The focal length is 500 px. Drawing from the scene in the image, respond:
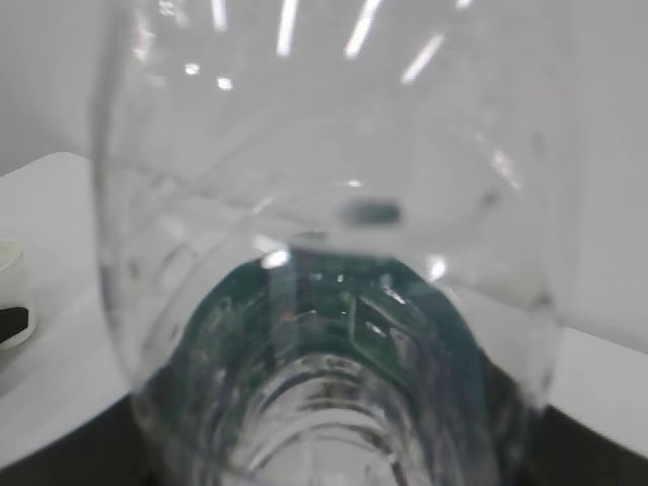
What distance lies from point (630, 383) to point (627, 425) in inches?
1.94

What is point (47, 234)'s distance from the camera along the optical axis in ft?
2.085

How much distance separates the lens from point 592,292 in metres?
0.494

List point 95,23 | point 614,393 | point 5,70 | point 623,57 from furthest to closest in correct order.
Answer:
point 5,70, point 95,23, point 614,393, point 623,57

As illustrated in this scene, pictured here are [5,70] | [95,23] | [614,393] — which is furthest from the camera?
[5,70]

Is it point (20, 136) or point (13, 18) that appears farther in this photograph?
point (20, 136)

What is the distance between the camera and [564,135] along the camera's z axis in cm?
42.0

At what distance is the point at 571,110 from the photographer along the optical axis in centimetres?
40.5

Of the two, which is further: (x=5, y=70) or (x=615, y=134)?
(x=5, y=70)

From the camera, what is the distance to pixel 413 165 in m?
0.458

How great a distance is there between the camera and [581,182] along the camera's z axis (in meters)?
0.434

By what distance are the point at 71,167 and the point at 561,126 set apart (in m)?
0.691

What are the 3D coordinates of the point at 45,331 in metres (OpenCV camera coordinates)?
(-0.283, 0.108, 0.504)

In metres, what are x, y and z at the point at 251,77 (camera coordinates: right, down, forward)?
(-0.077, -0.152, 0.515)

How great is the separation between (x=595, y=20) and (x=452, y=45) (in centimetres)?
10.7

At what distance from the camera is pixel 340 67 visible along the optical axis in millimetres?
473

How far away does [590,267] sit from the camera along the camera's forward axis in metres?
0.480

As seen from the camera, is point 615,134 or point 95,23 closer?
point 615,134

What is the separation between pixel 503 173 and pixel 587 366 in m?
0.204

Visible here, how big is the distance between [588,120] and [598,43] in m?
0.061

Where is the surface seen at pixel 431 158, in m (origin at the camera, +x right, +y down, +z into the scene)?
(0.097, -0.061, 0.456)

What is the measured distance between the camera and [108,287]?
552 millimetres
